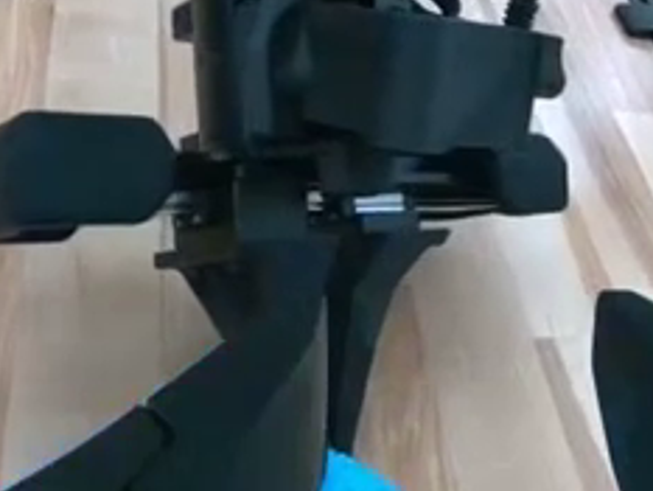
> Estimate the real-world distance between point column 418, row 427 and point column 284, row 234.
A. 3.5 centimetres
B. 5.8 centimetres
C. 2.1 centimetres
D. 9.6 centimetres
D
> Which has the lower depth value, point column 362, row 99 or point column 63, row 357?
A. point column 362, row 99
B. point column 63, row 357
A
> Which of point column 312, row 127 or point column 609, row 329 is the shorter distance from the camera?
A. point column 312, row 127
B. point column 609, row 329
B
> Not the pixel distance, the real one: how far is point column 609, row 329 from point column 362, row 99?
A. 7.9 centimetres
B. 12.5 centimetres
B
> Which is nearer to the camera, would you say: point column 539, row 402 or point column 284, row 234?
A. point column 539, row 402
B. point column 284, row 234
B
